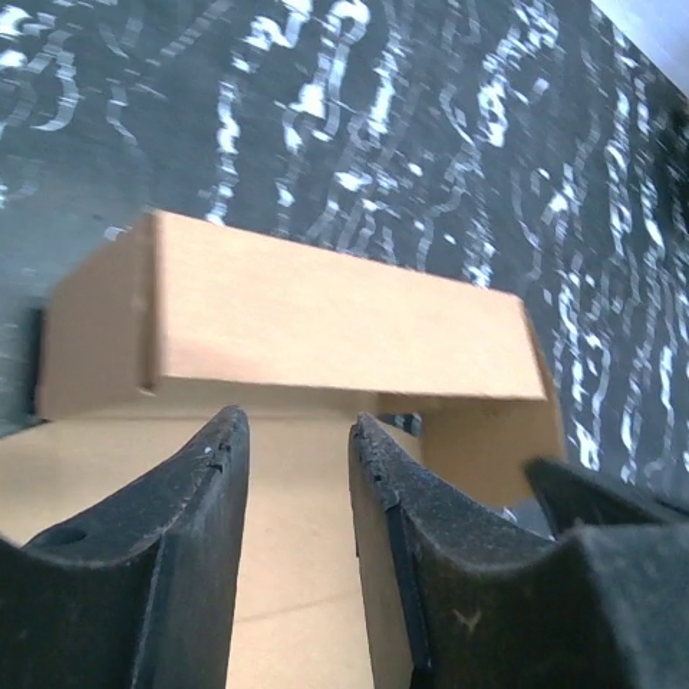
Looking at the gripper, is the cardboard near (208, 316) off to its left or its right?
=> left
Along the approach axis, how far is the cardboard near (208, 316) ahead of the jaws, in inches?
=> roughly 1.6 inches
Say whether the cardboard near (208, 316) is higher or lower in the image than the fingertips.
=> higher
